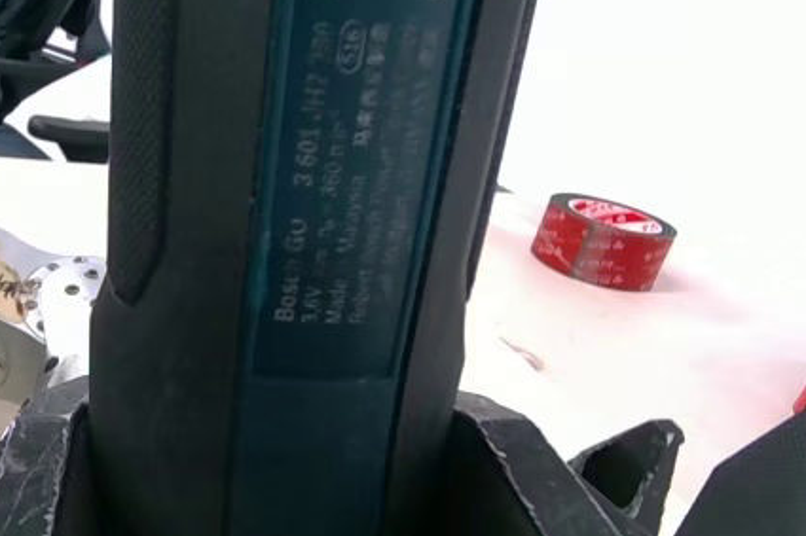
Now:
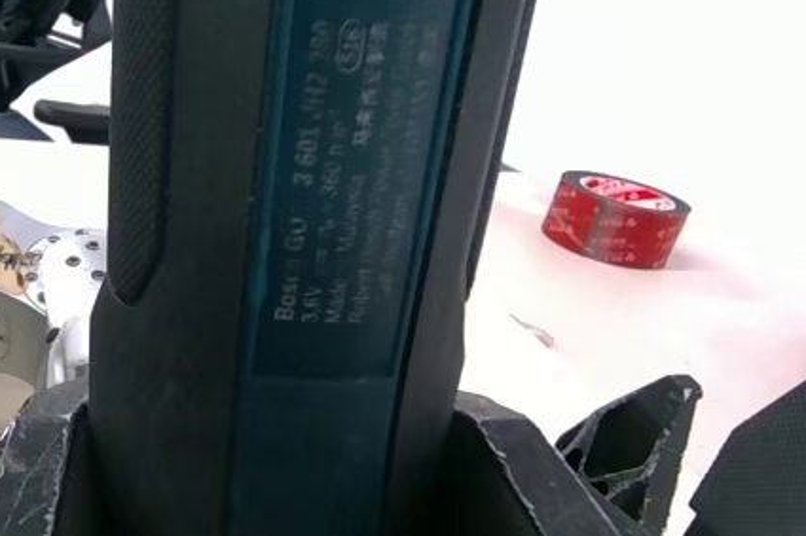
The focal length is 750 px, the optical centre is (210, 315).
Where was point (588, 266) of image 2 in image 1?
[577, 287]
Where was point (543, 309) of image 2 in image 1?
[532, 332]
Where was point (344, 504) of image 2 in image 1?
on the gripper
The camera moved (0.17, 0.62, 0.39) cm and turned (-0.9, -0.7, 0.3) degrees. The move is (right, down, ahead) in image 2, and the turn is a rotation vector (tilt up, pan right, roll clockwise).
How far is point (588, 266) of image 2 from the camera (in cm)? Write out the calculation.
Match in image 1: (577, 287)
Lens distortion: small
Corrected for the turn = (577, 287) rotated by (0.9, 0.7, -0.3) degrees = (589, 273)
Parallax in y = 273 - 266 = 7 px, too small to triangulate
Depth by eye ≈ 59.7 cm
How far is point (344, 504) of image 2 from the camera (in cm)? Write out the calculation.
Match in image 1: it moves with the camera, so can't triangulate
Depth by eye ≈ 6.9 cm
